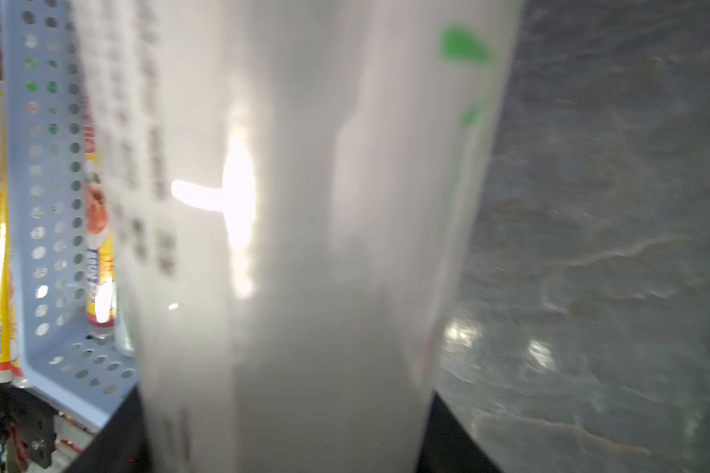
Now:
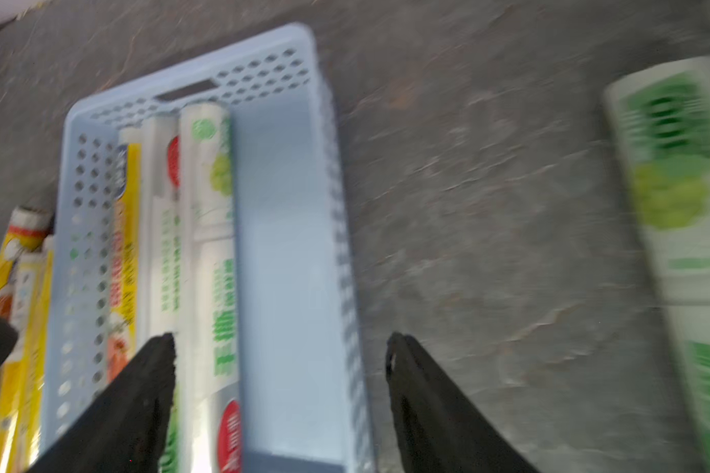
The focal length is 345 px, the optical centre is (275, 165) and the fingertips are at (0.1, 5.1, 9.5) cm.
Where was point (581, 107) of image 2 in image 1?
out of view
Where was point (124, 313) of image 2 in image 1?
[97, 163]
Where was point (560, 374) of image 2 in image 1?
[619, 311]
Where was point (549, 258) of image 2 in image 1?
[666, 178]
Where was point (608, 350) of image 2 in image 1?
[699, 297]
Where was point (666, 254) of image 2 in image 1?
out of view
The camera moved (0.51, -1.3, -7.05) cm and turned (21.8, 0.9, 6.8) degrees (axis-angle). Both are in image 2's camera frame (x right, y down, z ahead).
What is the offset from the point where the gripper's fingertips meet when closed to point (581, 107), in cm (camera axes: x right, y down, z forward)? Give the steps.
In image 1: out of view, so can't triangulate
Depth ≈ 23.5 cm
Right of the camera ≈ 20.9 cm
Down from the camera ≈ -3.6 cm
From the fingertips = (right, down, depth) - fingertips = (20.9, -3.6, 23.5) - (0.1, 5.1, 9.5) = (20.8, -8.7, 14.0) cm
Between the fingers? no
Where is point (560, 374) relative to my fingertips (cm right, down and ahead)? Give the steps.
In image 1: (619, 311)
Lens distortion: small
Without the rotation = (619, 311) rotated by (-21.8, -0.9, -6.8) degrees = (721, 442)
Parallax in x = 721 - 560 = 161 px
Pixels from centre = 721 - 275 = 446 px
Depth = (focal length · move right - pixels from centre · move ahead) / parallax = (345 · 0.51 - 446 · (-7.05)) / 161 = (175.95 - (-3144.3)) / 161 = 3320.25 / 161 = 20.6 cm
Right of the camera ≈ 17.1 cm
Down from the camera ≈ 11.7 cm
From the fingertips = (right, down, depth) - fingertips = (17.1, 11.7, 20.6) - (0.1, 5.1, 9.5) = (17.0, 6.6, 11.1) cm
Between the fingers? no
